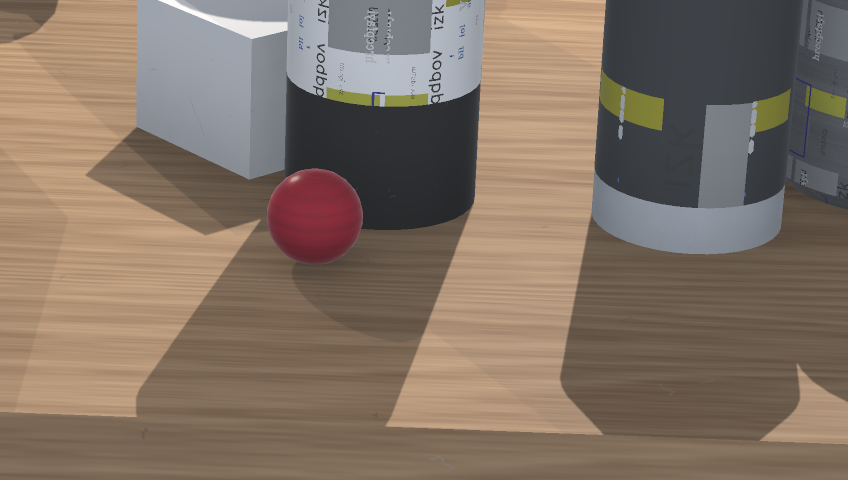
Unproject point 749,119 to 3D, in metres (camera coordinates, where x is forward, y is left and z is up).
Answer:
(0.822, -0.097, 0.036)

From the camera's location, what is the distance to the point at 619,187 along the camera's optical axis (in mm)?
839

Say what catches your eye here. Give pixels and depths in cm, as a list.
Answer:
- block (215,79): 87.8 cm

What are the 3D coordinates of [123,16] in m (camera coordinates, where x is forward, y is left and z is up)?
(1.022, 0.111, 0.083)

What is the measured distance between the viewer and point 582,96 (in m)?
0.962

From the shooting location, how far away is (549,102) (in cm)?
95.5

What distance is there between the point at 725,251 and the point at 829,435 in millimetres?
122

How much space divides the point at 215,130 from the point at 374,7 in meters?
0.092

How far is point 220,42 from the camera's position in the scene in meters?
0.871

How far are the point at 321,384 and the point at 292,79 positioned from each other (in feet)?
0.443

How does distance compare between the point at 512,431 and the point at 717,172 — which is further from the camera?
the point at 717,172

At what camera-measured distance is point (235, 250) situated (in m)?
0.823

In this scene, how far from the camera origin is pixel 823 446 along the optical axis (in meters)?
0.721

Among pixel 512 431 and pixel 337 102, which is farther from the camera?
pixel 337 102

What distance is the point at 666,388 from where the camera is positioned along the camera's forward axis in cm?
74.8

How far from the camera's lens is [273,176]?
88.0 cm

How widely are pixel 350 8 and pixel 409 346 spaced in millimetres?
112

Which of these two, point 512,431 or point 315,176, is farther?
point 315,176
